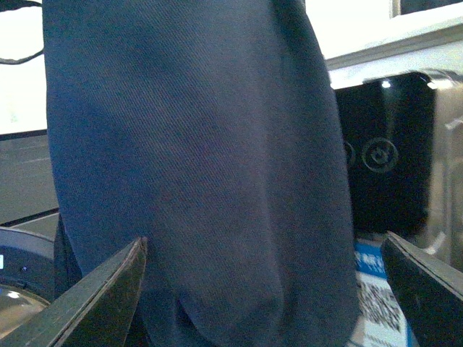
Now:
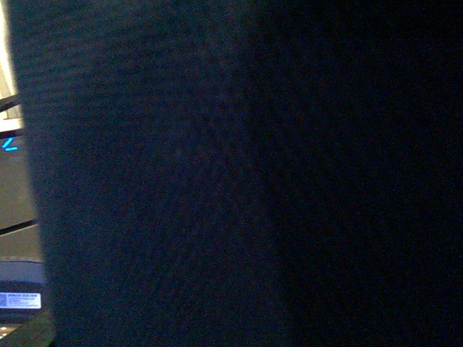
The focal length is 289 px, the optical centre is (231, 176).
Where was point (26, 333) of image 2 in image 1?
on the gripper
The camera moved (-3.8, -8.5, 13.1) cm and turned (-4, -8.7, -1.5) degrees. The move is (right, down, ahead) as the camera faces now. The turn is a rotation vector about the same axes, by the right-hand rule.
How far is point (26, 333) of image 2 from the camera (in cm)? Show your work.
Match in image 1: it moves with the camera, so can't triangulate
Estimated depth ≈ 5.9 cm
